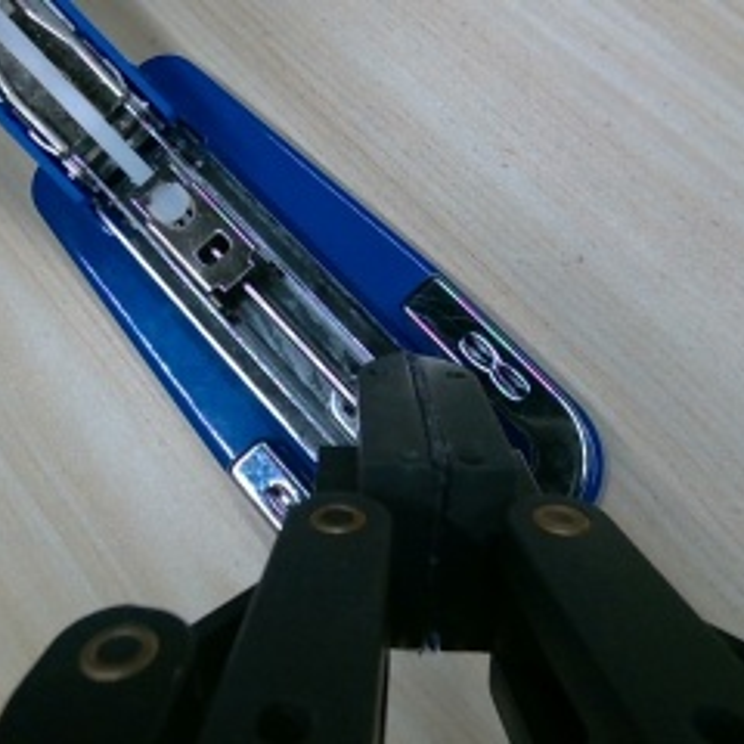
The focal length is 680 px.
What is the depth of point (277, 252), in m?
0.14
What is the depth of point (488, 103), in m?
0.15
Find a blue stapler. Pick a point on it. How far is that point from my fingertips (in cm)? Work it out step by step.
Where the fingertips would meet: pixel (405, 410), depth ≈ 11.2 cm
Blue stapler: pixel (265, 286), depth ≈ 14.3 cm
Forward = object depth − fingertip depth = 14.3 − 11.2 = 3.1 cm
Right of the fingertips ≈ -2.7 cm
Down from the fingertips ≈ -2.5 cm
Distance = √(forward² + right² + down²) = √(3.1² + (-2.7)² + (-2.5)²) = 4.8 cm
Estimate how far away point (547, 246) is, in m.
0.14
